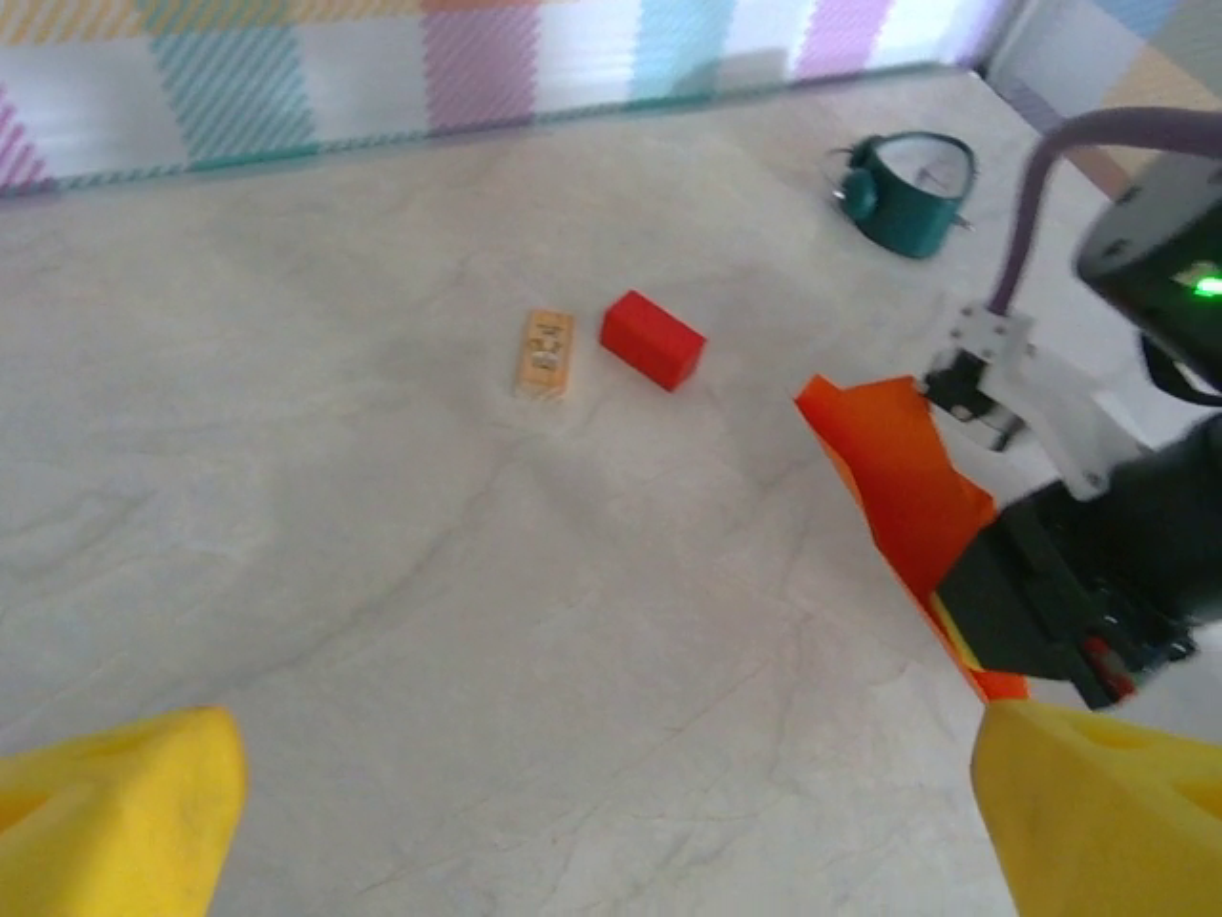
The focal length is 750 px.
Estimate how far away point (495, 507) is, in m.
0.409
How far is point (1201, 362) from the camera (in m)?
0.180
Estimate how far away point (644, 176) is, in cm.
58.0
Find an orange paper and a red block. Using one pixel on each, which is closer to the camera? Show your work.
Orange paper: pixel (923, 511), depth ≈ 31.2 cm
Red block: pixel (642, 333), depth ≈ 45.1 cm
Depths: 31.2 < 45.1
Closer to the camera: orange paper
